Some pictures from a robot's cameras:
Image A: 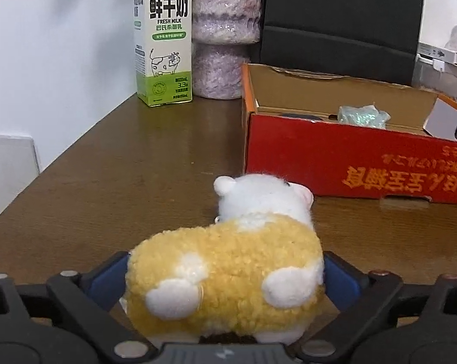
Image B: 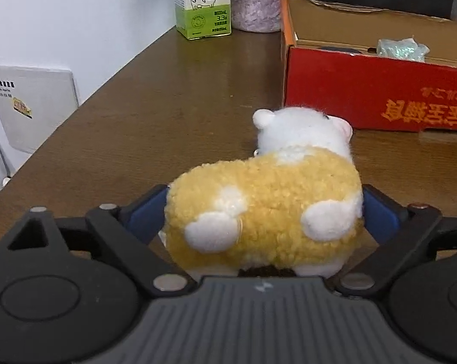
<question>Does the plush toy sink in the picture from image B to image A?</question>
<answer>yes</answer>
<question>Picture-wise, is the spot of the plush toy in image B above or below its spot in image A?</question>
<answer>above</answer>
